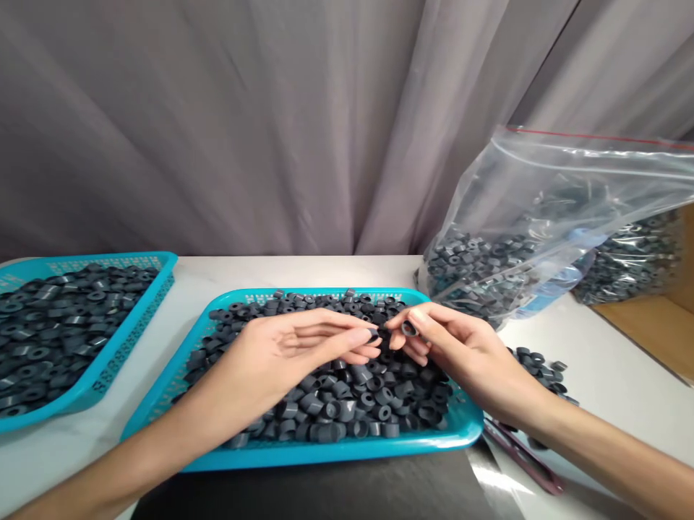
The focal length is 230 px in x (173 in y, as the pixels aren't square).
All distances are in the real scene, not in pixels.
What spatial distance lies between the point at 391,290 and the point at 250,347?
0.21 metres

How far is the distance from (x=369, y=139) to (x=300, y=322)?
1.092ft

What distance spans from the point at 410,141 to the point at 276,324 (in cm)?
30.4

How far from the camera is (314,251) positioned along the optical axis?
1.561 feet

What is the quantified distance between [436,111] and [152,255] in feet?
1.58

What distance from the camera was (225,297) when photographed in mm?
300

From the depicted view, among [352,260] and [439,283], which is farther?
[352,260]

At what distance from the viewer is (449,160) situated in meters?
0.36

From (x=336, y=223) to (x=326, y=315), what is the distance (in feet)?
0.88

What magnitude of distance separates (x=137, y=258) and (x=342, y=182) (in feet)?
1.18

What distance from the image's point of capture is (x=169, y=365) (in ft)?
0.74

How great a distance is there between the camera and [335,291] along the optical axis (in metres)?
0.32

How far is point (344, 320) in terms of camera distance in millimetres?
185

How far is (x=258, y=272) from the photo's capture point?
17.69 inches

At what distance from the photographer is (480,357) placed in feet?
0.56

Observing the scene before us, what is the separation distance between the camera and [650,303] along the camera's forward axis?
34.5 centimetres

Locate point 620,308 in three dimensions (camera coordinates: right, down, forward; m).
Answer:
(0.459, 0.108, 0.356)

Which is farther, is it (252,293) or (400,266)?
(400,266)

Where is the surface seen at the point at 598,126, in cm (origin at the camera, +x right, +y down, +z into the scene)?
(32.5, -22.8, 27.7)

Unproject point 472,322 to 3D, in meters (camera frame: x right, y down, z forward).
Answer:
(0.109, 0.071, 0.191)

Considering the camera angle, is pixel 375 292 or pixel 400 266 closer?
pixel 375 292
